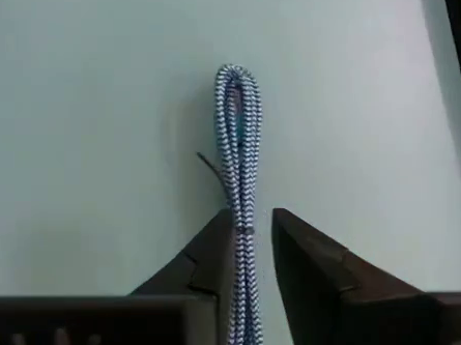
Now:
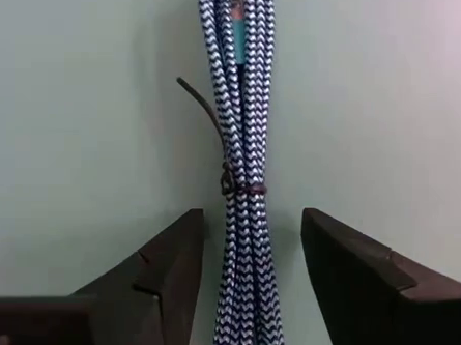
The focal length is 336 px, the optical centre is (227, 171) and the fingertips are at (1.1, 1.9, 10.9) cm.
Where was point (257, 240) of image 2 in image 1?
[249, 265]
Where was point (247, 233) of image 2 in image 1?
[242, 260]
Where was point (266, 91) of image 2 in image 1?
[256, 159]
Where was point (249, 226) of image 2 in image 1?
[244, 256]
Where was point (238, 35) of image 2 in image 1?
[239, 121]
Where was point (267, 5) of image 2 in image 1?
[257, 100]
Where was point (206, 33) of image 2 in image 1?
[219, 120]
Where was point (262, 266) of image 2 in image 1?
[251, 283]
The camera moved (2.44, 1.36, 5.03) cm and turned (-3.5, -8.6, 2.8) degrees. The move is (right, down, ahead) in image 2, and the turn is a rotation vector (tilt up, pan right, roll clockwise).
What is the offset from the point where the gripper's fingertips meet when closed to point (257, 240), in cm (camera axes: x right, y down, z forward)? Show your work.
In image 1: (249, 265)
Lens distortion: small
Corrected for the turn = (249, 265) rotated by (3.5, 8.6, -2.8) degrees = (304, 243)
Parallax in x = 304 − 257 = 47 px
Pixels from centre = 304 − 227 = 77 px
Depth = (focal length × move right − pixels from centre × move ahead) / parallax = (336 × 2.44 − 77 × 5.03) / 47 = (819.84 − 387.31) / 47 = 432.53 / 47 = 9.2 cm
Right of the camera = (x − centre x) × depth / focal length = (257 − 227) × 9.2 / 336 = 0.8 cm
Down from the camera = (y − centre y) × depth / focal length = (240 − 171) × 9.2 / 336 = 1.9 cm
From the fingertips = (right, down, depth) − fingertips = (0.8, 1.9, 9.2) − (1.1, 1.9, 10.9) = (-0.3, 0.0, -1.7) cm
Between the fingers? yes
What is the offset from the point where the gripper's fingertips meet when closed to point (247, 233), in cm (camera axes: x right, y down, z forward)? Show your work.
In image 1: (242, 260)
Lens distortion: small
Corrected for the turn = (242, 260) rotated by (3.5, 8.6, -2.8) degrees = (297, 238)
Parallax in x = 297 − 247 = 50 px
Pixels from centre = 297 − 227 = 70 px
Depth = (focal length × move right − pixels from centre × move ahead) / parallax = (336 × 2.44 − 70 × 5.03) / 50 = (819.84 − 352.1) / 50 = 467.74 / 50 = 9.4 cm
Right of the camera = (x − centre x) × depth / focal length = (247 − 227) × 9.4 / 336 = 0.6 cm
Down from the camera = (y − centre y) × depth / focal length = (233 − 171) × 9.4 / 336 = 1.7 cm
From the fingertips = (right, down, depth) − fingertips = (0.6, 1.7, 9.4) − (1.1, 1.9, 10.9) = (-0.5, -0.2, -1.5) cm
Between the fingers? yes
